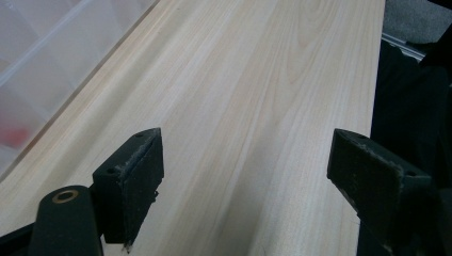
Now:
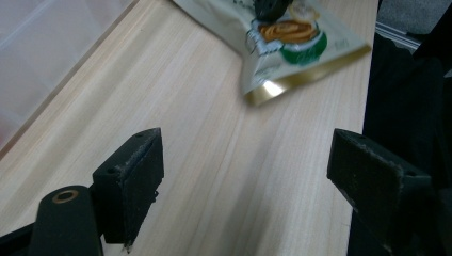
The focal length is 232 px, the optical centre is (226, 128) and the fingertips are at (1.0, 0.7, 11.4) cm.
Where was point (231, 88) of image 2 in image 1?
[246, 90]
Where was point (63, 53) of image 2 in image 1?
[88, 53]
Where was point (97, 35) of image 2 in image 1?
[118, 37]
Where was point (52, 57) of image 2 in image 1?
[79, 56]
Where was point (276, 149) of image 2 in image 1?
[289, 150]
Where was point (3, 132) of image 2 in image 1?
[31, 126]
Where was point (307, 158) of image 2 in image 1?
[318, 158]
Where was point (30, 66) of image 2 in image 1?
[60, 64]
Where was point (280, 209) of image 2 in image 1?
[293, 207]
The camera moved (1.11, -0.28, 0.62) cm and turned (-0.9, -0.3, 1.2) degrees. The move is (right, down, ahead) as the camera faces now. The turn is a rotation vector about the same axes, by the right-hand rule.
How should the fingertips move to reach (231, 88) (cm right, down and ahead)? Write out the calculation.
Match in image 1: (246, 90)
Lens distortion: small
Without the rotation = (246, 90) rotated by (0.9, 0.3, -1.2) degrees = (246, 86)
Disparity in x = 246 − 231 = 15 px
Pixels from centre = 246 − 226 = 20 px
Depth = (focal length × move right − pixels from centre × move ahead) / disparity = (232 × 1.11 − 20 × 0.62) / 15 = (257.52 − 12.4) / 15 = 245.12 / 15 = 16.3 cm
Right of the camera = (x − centre x) × depth / focal length = (231 − 226) × 16.3 / 232 = 0.4 cm
Down from the camera = (y − centre y) × depth / focal length = (88 − 128) × 16.3 / 232 = -2.8 cm
From the fingertips = (right, down, depth) − fingertips = (0.4, -2.8, 16.3) − (1.0, 0.7, 11.4) = (-0.6, -3.5, 4.9) cm
Would closing now pinch that exact spot? no
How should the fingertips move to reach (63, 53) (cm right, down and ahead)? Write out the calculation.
Match in image 1: (88, 53)
Lens distortion: small
Without the rotation = (88, 53) rotated by (0.9, 0.3, -1.2) degrees = (87, 52)
Disparity in x = 87 − 63 = 24 px
Pixels from centre = 87 − 226 = -139 px
Depth = (focal length × move right − pixels from centre × move ahead) / disparity = (232 × 1.11 − (-139) × 0.62) / 24 = (257.52 − (-86.18)) / 24 = 343.7 / 24 = 14.3 cm
Right of the camera = (x − centre x) × depth / focal length = (63 − 226) × 14.3 / 232 = -10.0 cm
Down from the camera = (y − centre y) × depth / focal length = (53 − 128) × 14.3 / 232 = -4.6 cm
From the fingertips = (right, down, depth) − fingertips = (-10.0, -4.6, 14.3) − (1.0, 0.7, 11.4) = (-11.0, -5.3, 2.9) cm
Would closing now pinch that exact spot? no
